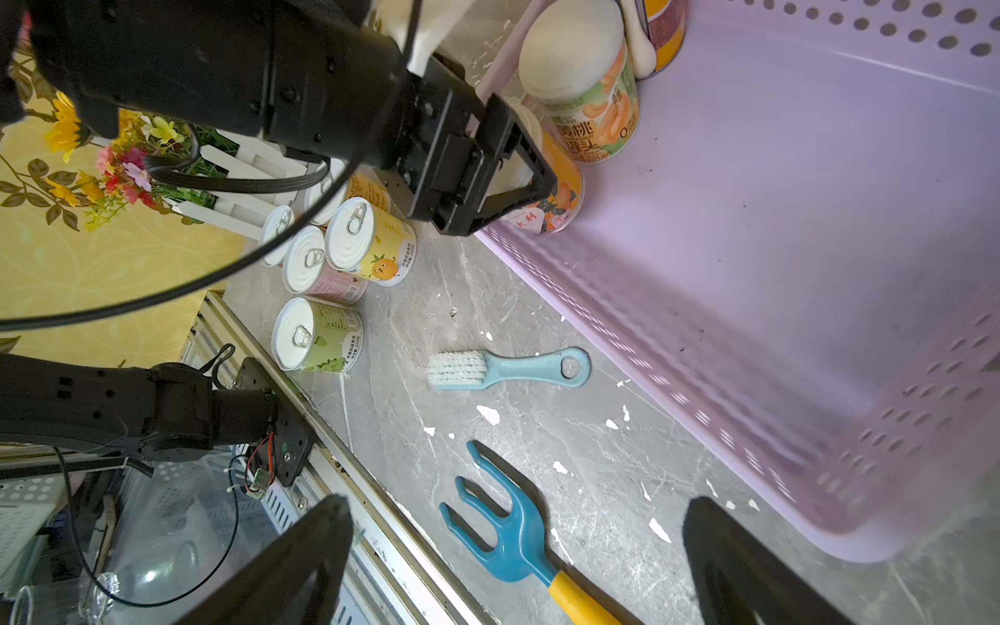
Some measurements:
Looking at this frame, should the TCP go left to align with the tall can located at [317, 337]? Answer yes or no.
Answer:
Yes
For the tool to point directly at the blue garden fork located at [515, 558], does it move up or down in the camera picture?
Answer:
Down
Give the along-axis distance from the fingertip plane to the tall can located at [317, 337]. (Unit: centimeters)
Answer:
25.9 cm
Is the lilac basket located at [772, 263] at a distance of less than 14 cm from the tips of the gripper fingers? Answer yes or no.
Answer:
No
